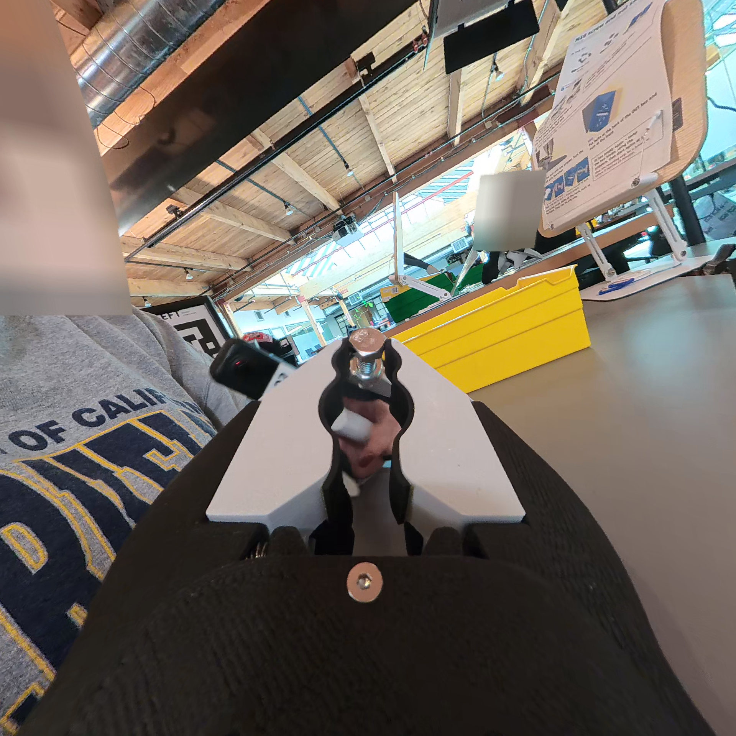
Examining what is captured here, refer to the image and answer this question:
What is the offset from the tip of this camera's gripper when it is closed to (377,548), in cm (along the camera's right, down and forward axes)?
(0.7, 13.6, 5.6)

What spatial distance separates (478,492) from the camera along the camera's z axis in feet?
0.22

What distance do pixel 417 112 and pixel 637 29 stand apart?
5.27m

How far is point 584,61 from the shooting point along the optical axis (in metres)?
0.66

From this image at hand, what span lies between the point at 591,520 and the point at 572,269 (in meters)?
0.39

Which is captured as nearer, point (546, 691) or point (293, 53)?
point (546, 691)

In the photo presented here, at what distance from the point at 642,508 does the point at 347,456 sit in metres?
0.19

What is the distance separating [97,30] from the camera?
1579 mm

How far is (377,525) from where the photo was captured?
0.23 m

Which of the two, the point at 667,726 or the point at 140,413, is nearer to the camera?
the point at 667,726

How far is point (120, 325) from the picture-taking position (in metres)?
0.33

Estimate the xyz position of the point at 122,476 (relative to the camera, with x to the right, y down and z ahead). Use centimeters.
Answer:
(-17.6, 7.8, 22.2)

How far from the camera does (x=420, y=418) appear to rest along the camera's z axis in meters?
0.09

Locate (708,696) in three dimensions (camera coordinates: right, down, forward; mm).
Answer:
(98, 95, 89)

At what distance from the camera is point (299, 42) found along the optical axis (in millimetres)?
1795

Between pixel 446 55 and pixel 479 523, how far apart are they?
1.07 meters

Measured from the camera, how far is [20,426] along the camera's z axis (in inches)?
8.04

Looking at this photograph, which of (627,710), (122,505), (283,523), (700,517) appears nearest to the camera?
(627,710)

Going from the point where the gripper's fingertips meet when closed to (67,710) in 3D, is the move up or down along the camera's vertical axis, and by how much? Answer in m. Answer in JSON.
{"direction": "down", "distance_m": 0.059}

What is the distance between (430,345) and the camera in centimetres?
40.1

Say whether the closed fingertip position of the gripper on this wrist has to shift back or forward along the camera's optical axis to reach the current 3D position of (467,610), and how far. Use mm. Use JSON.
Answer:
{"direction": "back", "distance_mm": 106}

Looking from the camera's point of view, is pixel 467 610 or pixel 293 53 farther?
pixel 293 53

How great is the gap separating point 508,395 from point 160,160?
302.2cm

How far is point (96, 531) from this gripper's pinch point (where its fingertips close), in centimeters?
20.1

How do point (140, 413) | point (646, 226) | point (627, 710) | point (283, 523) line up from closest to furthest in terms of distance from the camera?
point (627, 710), point (283, 523), point (140, 413), point (646, 226)

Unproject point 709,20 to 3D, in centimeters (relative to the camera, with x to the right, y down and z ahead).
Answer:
(397.2, -404.8, 359.3)

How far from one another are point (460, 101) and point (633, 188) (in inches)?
207.65
